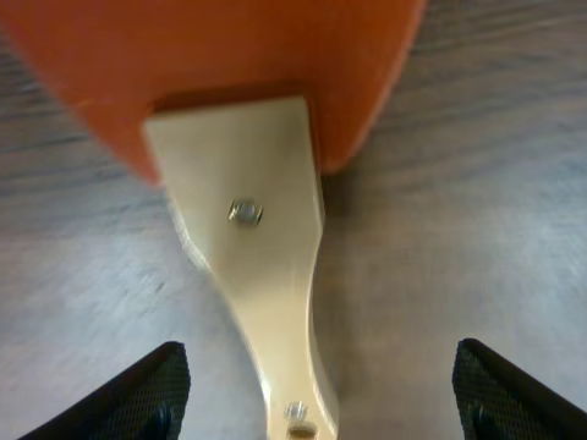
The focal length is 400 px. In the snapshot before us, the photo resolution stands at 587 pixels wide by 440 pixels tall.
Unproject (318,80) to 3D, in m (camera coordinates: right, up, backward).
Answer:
(0.006, 0.031, -0.088)

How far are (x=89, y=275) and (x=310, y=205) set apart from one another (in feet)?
0.27

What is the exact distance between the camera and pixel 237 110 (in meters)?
0.09

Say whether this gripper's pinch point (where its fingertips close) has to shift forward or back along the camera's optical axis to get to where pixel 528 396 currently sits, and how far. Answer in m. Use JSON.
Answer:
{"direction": "back", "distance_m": 0.033}

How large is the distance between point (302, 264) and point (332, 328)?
4.0cm

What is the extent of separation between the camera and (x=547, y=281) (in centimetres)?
11.4

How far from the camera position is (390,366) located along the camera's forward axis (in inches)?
5.45

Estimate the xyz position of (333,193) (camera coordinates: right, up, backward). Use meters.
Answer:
(0.011, 0.007, -0.107)

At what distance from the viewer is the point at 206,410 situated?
161 mm

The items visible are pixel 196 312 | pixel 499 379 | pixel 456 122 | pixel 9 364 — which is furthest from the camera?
pixel 9 364

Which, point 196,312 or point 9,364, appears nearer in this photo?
point 196,312

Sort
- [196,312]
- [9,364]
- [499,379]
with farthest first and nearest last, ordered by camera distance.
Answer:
[9,364], [196,312], [499,379]

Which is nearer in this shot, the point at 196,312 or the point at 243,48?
the point at 243,48

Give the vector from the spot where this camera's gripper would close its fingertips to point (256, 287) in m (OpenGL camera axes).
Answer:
(-0.016, 0.016, -0.012)

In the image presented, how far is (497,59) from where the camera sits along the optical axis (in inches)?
3.39

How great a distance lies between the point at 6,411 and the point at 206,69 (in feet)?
0.57

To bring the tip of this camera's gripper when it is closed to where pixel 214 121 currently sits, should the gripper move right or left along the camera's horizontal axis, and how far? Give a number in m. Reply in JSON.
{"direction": "left", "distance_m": 0.023}

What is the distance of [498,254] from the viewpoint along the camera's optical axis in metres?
0.11

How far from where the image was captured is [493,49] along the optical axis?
8.5 cm

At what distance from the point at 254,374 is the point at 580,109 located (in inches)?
5.15

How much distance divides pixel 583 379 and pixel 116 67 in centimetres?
17.4

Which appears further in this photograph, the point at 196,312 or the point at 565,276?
the point at 196,312

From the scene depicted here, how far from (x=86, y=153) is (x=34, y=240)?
3.7 centimetres

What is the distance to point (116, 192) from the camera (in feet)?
0.38

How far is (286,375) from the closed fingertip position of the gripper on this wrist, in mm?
34

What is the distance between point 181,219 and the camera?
9.9cm

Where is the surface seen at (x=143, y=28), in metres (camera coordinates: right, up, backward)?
(-0.031, 0.040, -0.086)
